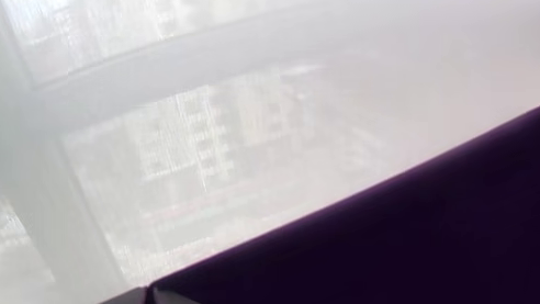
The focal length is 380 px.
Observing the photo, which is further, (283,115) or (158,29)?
(283,115)

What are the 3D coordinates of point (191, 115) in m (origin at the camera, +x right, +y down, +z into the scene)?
(-0.089, -0.042, 0.430)

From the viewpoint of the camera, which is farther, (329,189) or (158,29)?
(329,189)

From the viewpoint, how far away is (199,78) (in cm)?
41.9

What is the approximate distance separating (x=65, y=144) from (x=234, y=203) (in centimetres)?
22.6

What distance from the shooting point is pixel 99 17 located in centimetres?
33.9

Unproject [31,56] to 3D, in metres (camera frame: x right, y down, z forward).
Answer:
(-0.230, -0.105, 0.318)

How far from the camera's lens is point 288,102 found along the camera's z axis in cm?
48.1

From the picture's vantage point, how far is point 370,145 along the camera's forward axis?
55.4cm

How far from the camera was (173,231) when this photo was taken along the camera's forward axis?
0.462 m

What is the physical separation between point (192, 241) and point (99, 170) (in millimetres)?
157

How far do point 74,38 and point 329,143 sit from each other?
0.348 m

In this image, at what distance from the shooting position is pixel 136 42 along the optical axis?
1.211 ft

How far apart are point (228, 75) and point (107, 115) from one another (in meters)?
0.147

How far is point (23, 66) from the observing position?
1.039 feet

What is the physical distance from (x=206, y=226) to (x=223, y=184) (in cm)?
6.0

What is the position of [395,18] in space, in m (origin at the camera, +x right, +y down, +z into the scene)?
(0.197, -0.196, 0.519)

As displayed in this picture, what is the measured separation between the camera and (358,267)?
13.1 cm

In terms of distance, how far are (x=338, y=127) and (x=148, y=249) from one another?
304 mm

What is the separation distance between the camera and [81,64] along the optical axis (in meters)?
0.349
